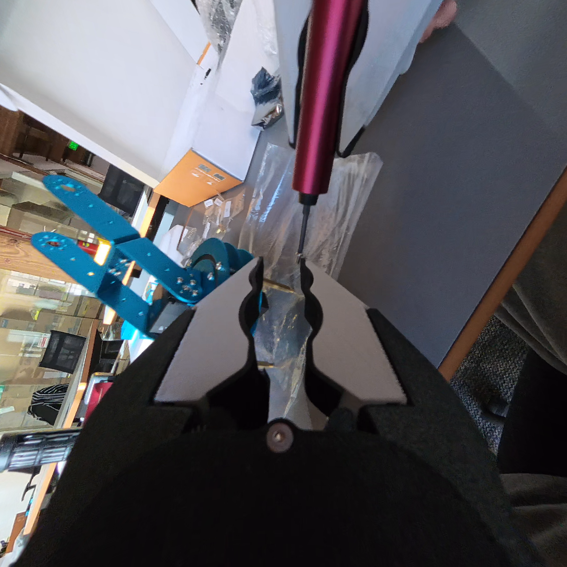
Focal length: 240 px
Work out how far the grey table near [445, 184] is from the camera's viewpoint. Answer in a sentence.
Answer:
The camera is 14.7 centimetres from the grey table near [445, 184].
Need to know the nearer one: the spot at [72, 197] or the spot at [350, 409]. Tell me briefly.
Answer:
the spot at [350, 409]
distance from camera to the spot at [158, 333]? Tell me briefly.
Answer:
Somewhere near 19.0 centimetres.
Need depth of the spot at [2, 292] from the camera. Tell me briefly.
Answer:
Maybe 336.4 centimetres.
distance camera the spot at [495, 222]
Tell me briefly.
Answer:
About 12.3 centimetres.
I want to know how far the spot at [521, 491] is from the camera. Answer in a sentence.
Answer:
It's 25.5 centimetres away.
